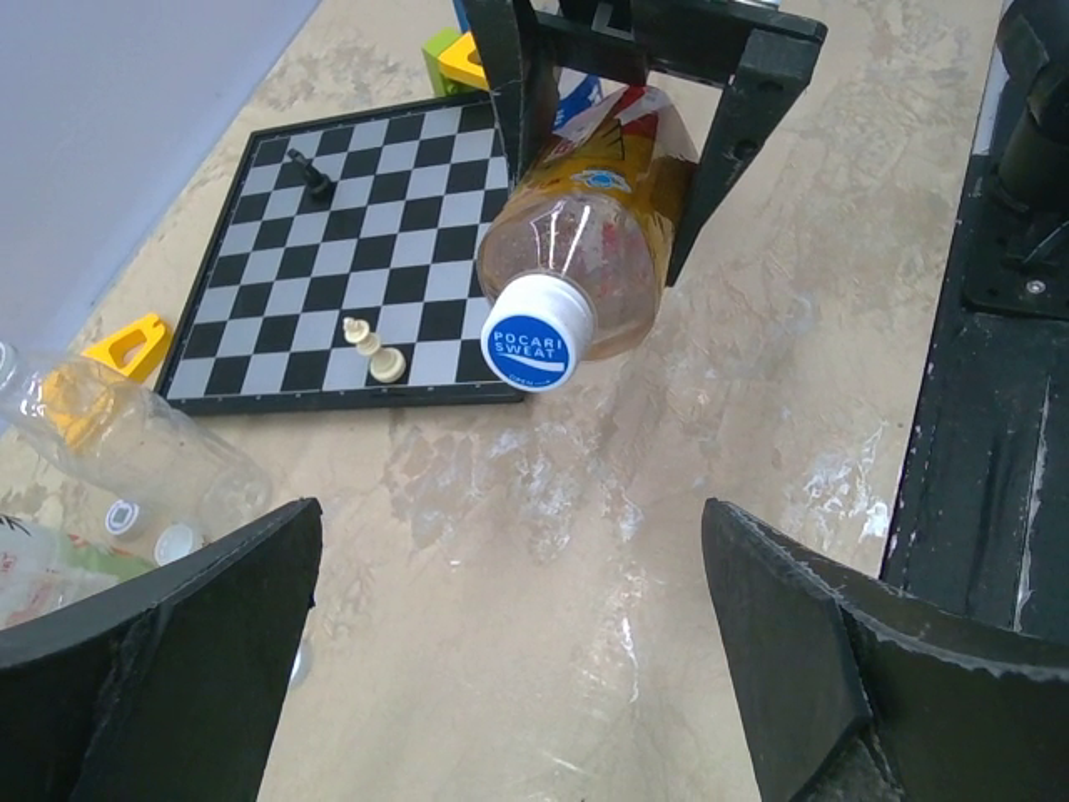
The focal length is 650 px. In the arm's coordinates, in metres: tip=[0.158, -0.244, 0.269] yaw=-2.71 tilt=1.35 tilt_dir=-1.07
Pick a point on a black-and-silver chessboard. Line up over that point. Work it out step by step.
Black-and-silver chessboard: pixel (379, 254)
Spot straight below the gripper: (650, 660)
Gap right in the image ≈ -0.188 m
Gap up in the image ≈ 0.310 m
Image right, in the arm's axes = (cos(yaw), sin(yaw)) = (cos(-2.71), sin(-2.71)) = (-0.908, -0.418)
Image up, in the arm's axes = (-sin(yaw), cos(yaw)) = (0.418, -0.908)
Move = gap right × image right + gap up × image up = -0.188 × (-0.908, -0.418) + 0.310 × (0.418, -0.908) = (0.300, -0.203) m
Target = tip + move = (0.158, -0.244) + (0.300, -0.203) = (0.458, -0.447) m
Distance to move = √(0.300² + (-0.203)²) = 0.362 m
Lined up to begin with (within 0.02 m)? 0.362 ≥ 0.02, so no
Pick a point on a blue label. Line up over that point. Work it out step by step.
Blue label: pixel (528, 351)
Spot straight below the gripper: (650, 660)
Gap right in the image ≈ 0.000 m
Gap up in the image ≈ 0.054 m
Image right, in the arm's axes = (cos(yaw), sin(yaw)) = (cos(-2.71), sin(-2.71)) = (-0.908, -0.418)
Image up, in the arm's axes = (-sin(yaw), cos(yaw)) = (0.418, -0.908)
Move = gap right × image right + gap up × image up = 0.000 × (-0.908, -0.418) + 0.054 × (0.418, -0.908) = (0.023, -0.049) m
Target = tip + move = (0.158, -0.244) + (0.023, -0.049) = (0.181, -0.293) m
Distance to move = √(0.023² + (-0.049)²) = 0.054 m
Lined up to begin with (within 0.02 m)? 0.054 ≥ 0.02, so no
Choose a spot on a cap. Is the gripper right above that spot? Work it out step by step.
Cap: pixel (179, 538)
Spot straight below the gripper: (650, 660)
Gap right in the image ≈ -0.324 m
Gap up in the image ≈ 0.090 m
Image right, in the arm's axes = (cos(yaw), sin(yaw)) = (cos(-2.71), sin(-2.71)) = (-0.908, -0.418)
Image up, in the arm's axes = (-sin(yaw), cos(yaw)) = (0.418, -0.908)
Move = gap right × image right + gap up × image up = -0.324 × (-0.908, -0.418) + 0.090 × (0.418, -0.908) = (0.332, 0.054) m
Target = tip + move = (0.158, -0.244) + (0.332, 0.054) = (0.490, -0.190) m
Distance to move = √(0.332² + 0.054²) = 0.336 m
Lined up (within 0.02 m)? 0.336 ≥ 0.02, so no
